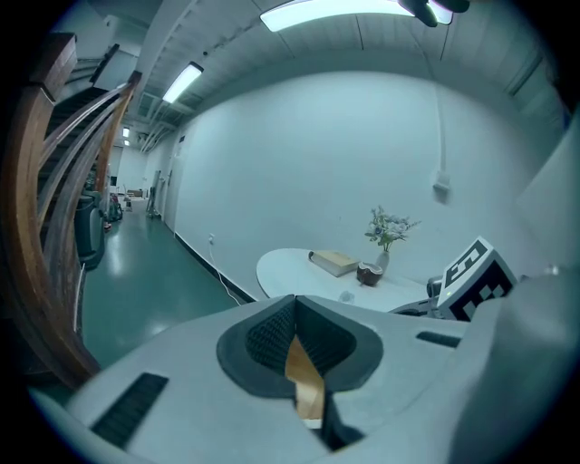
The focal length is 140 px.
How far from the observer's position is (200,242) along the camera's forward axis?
4.855ft

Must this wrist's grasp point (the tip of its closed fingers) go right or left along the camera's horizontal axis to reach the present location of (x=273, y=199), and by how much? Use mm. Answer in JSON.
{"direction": "left", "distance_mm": 153}

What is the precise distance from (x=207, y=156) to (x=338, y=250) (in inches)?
69.51

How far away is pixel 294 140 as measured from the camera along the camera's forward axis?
0.894m

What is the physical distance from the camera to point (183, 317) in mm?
754

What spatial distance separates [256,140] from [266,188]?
471 millimetres

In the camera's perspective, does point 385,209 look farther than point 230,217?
No

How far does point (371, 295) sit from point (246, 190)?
1.115m

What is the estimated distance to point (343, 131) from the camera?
0.741 metres

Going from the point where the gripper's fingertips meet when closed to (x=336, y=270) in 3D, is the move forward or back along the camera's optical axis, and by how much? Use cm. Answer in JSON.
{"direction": "forward", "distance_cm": 37.6}

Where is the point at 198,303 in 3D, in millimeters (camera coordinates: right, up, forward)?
(-806, -620, 946)

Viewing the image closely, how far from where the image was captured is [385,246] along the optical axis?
567 millimetres

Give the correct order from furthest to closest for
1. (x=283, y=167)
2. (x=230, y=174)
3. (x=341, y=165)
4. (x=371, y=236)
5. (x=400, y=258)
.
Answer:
(x=230, y=174) > (x=283, y=167) > (x=341, y=165) > (x=400, y=258) > (x=371, y=236)

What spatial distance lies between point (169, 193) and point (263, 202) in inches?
96.10

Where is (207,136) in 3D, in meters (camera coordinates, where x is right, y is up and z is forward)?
(-1.142, 1.253, 1.433)

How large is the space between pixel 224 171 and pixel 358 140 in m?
1.218

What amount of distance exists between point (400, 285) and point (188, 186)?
2.452m

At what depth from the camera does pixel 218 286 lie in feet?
4.063

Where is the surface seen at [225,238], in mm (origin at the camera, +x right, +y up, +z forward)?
(-658, -82, 1247)

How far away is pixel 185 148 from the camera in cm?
175.8

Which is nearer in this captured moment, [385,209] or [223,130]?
[385,209]

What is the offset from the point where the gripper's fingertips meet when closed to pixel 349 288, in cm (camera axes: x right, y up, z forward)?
(18.0, -14.2, 30.9)

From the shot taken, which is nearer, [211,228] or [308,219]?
[308,219]

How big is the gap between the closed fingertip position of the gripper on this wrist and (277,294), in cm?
23.6

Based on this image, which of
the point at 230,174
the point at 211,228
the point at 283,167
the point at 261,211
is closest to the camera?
the point at 283,167

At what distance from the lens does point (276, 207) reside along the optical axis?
97.5 cm

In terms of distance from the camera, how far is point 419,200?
0.585 meters
